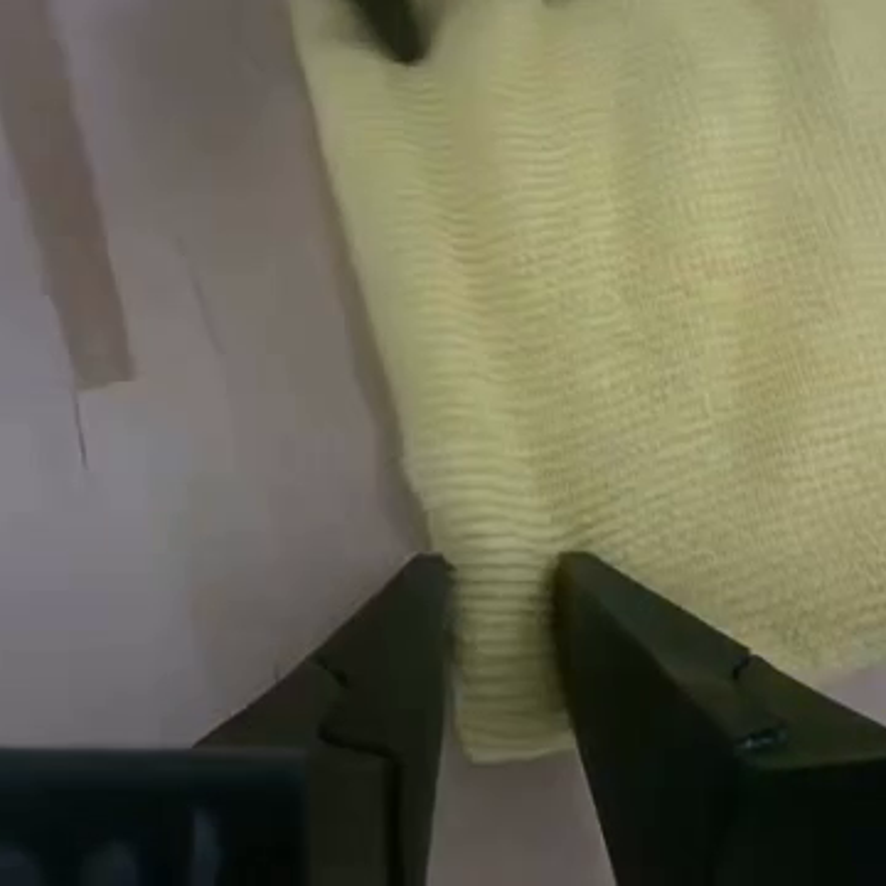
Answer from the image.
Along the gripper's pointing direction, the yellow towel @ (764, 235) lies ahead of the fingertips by 2.0 centimeters.
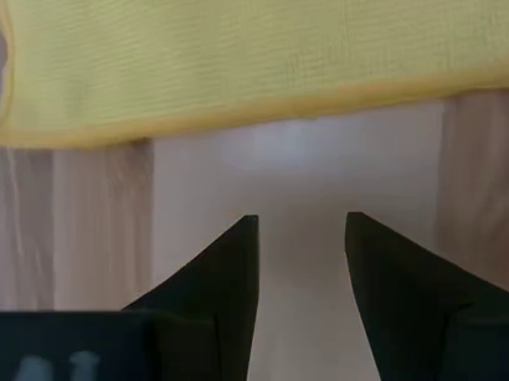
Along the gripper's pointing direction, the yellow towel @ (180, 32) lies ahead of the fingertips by 3.3 centimeters.
